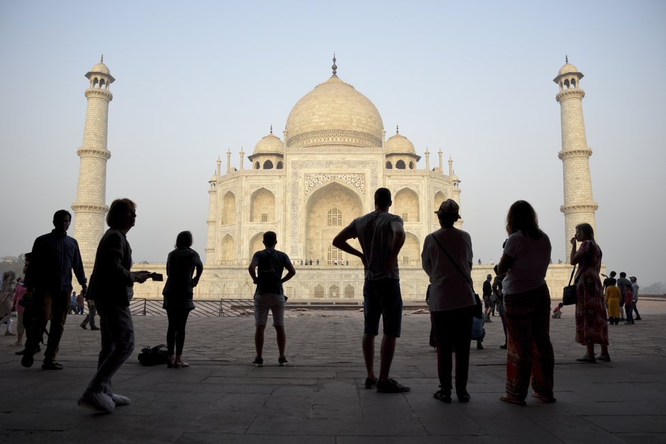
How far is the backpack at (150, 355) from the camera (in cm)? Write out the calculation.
Opposite edges: (137, 356), (168, 356)
True size ≈ 28.4 cm
Size in pixels = 168 - 137 = 31 px
Focal length ≈ 510 px
Depth = focal length * true size / size in pixels = 510 * 28.4 / 31 = 467.2 cm
